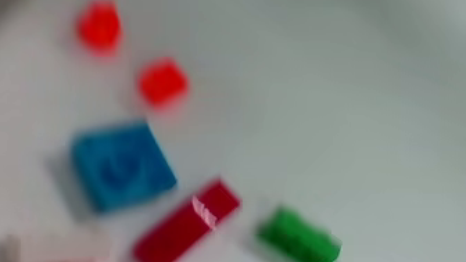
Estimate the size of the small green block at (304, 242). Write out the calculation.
True span: about 3.1 cm
Edge pixels: (270, 220), (333, 260)
Span in the image = sqrt((333 - 270)^2 + (260 - 220)^2) = 75 px
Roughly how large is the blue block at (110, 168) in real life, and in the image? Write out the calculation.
True span: about 3.4 cm
Edge pixels: (82, 183), (157, 146)
Span in the image = sqrt((157 - 82)^2 + (183 - 146)^2) = 84 px
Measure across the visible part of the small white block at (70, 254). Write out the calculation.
True span: about 3.4 cm
Edge pixels: (8, 260), (110, 251)
Span in the image = sqrt((110 - 8)^2 + (260 - 251)^2) = 102 px
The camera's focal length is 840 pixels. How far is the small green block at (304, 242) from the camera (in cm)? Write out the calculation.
Depth = focal length * true span / span in the image = 840 * 3.1 / 75 = 34.7 cm
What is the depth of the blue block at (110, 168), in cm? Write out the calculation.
Depth = focal length * true span / span in the image = 840 * 3.4 / 84 = 34.0 cm
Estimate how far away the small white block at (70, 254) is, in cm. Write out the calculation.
Depth = focal length * true span / span in the image = 840 * 3.4 / 102 = 28.0 cm
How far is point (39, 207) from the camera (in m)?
0.310
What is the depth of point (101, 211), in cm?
31.7
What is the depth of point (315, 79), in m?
0.423
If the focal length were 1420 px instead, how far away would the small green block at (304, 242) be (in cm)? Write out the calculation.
Depth = focal length * true span / span in the image = 1420 * 3.1 / 75 = 58.7 cm
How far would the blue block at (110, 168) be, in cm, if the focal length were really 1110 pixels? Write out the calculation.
Depth = focal length * true span / span in the image = 1110 * 3.4 / 84 = 44.9 cm
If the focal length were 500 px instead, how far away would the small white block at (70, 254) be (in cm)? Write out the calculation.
Depth = focal length * true span / span in the image = 500 * 3.4 / 102 = 16.7 cm
